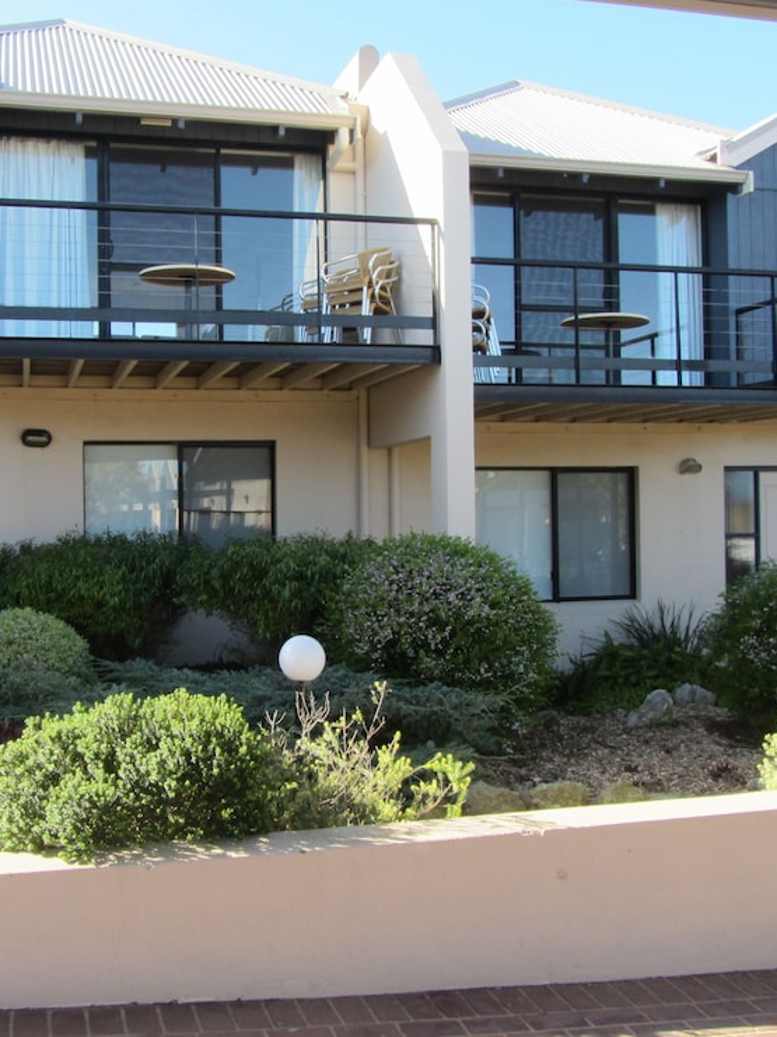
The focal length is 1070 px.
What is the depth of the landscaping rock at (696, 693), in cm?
956.2
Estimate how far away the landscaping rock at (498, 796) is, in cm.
530.1
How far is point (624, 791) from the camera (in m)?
5.650
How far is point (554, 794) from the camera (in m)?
5.566
